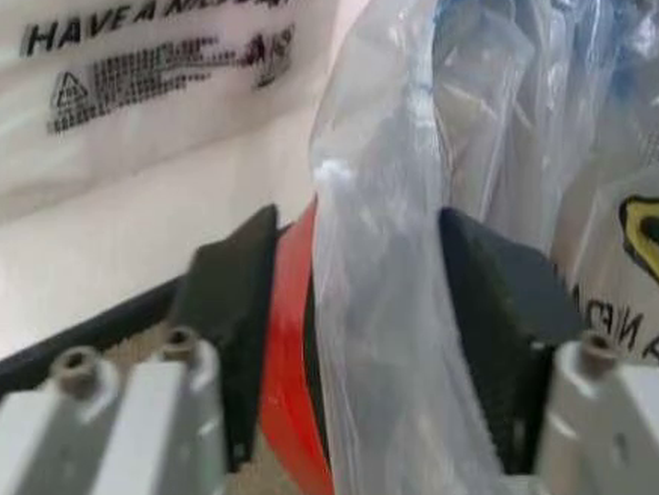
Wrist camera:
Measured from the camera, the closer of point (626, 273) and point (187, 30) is point (626, 273).
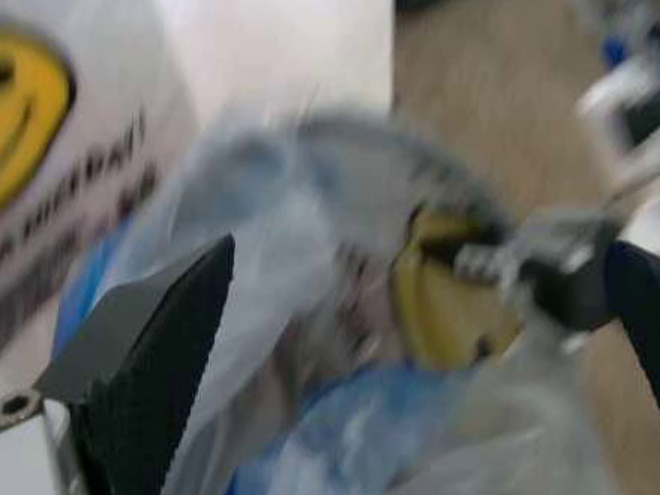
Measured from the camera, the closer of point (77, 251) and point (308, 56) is point (77, 251).
